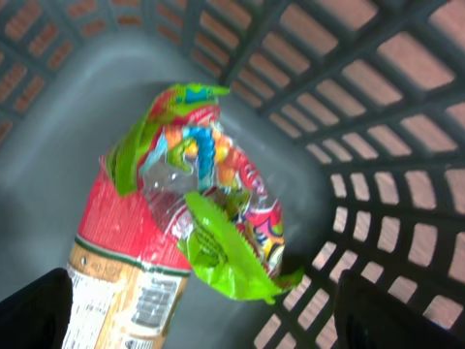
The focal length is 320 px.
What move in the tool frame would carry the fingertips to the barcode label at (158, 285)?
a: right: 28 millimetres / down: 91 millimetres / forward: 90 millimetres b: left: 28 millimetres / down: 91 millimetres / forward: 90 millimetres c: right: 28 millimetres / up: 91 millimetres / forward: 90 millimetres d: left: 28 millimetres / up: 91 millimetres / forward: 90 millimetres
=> b: left: 28 millimetres / down: 91 millimetres / forward: 90 millimetres
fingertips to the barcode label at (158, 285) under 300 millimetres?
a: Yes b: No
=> a: Yes
